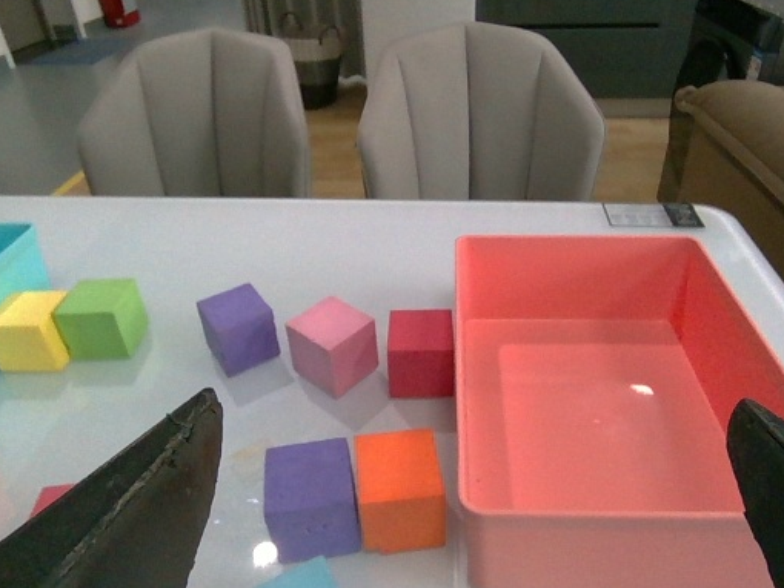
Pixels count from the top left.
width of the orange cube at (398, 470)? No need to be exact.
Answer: about 6 cm
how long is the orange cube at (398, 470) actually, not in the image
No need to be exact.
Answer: about 9 cm
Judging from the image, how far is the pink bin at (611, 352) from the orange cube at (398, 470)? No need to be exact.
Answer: about 29 cm
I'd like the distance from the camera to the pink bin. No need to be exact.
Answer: about 62 cm
